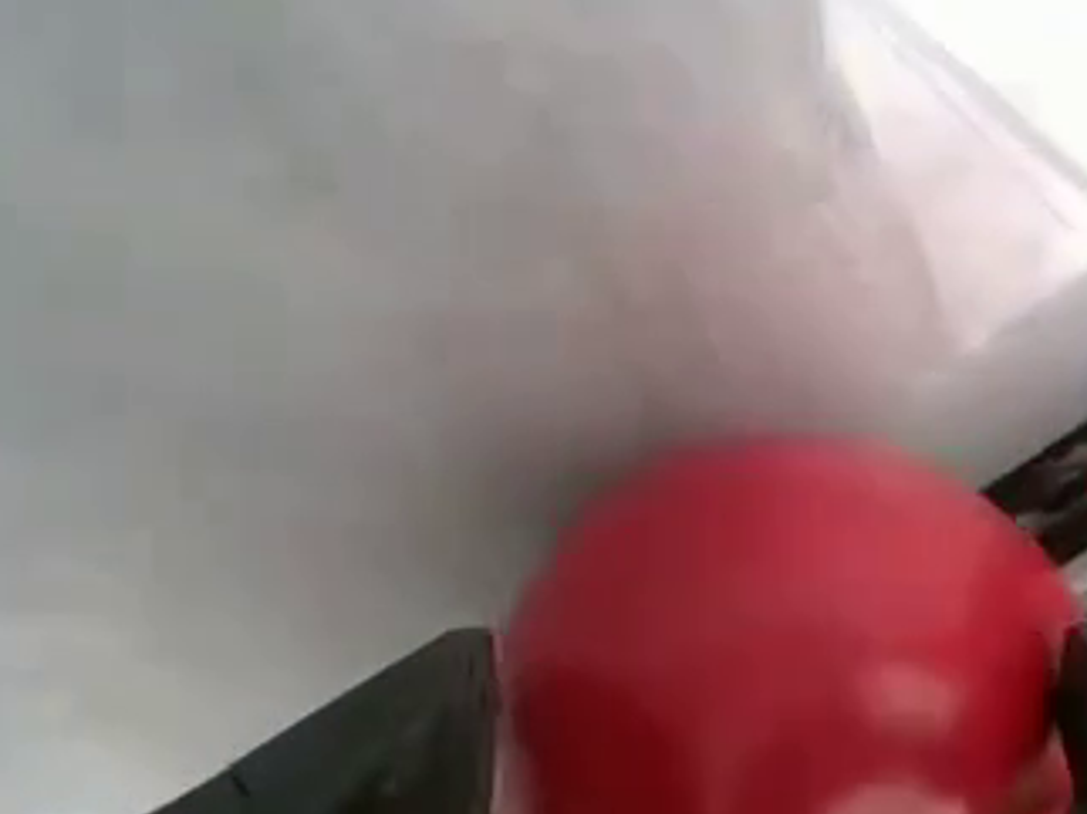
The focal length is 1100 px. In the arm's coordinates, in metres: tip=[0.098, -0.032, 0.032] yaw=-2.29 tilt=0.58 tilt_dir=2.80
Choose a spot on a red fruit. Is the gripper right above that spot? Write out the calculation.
Red fruit: at (784, 727)
Going straight down, the gripper lands at: (690, 385)
Offset right in the picture ≈ -0.003 m
Offset up in the picture ≈ 0.007 m (measured in the arm's xy plane; from this camera angle, the point appears below the landing spot)
Picture right, in the arm's axes = (cos(yaw), sin(yaw)) = (cos(-2.29), sin(-2.29)) = (-0.659, -0.752)
Picture up, in the arm's axes = (-sin(yaw), cos(yaw)) = (0.752, -0.659)
Move = offset right × picture right + offset up × picture up = -0.003 × (-0.659, -0.752) + 0.007 × (0.752, -0.659) = (0.007, -0.002) m
Target = tip + move = (0.098, -0.032) + (0.007, -0.002) = (0.105, -0.034) m
Distance to move = √(0.007² + (-0.002)²) = 0.007 m
Lined up (within 0.02 m)? 0.007 < 0.02, so yes
